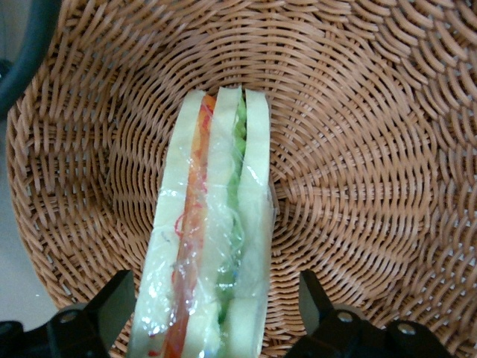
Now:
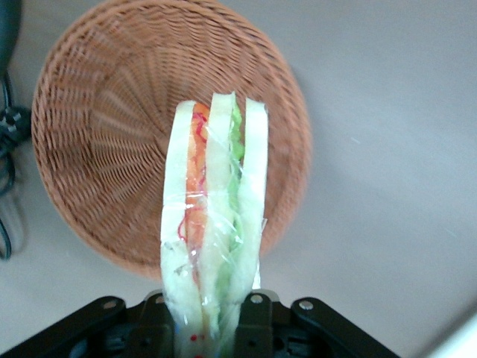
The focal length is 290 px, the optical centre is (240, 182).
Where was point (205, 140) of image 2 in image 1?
moved
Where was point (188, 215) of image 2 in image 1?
moved
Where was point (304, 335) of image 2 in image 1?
on the gripper
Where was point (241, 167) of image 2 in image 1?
moved
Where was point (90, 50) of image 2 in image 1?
out of view
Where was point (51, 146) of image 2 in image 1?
[39, 147]
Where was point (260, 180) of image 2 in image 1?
moved
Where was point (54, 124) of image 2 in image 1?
[52, 111]
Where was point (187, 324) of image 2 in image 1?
moved
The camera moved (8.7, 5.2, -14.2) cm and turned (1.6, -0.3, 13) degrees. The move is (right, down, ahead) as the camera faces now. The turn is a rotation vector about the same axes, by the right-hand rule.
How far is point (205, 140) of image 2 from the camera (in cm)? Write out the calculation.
Same point in image 1: it moved, so can't triangulate
Depth ≈ 13.7 cm
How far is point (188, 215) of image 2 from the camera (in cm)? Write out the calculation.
Same point in image 1: it moved, so can't triangulate
Depth ≈ 12.0 cm
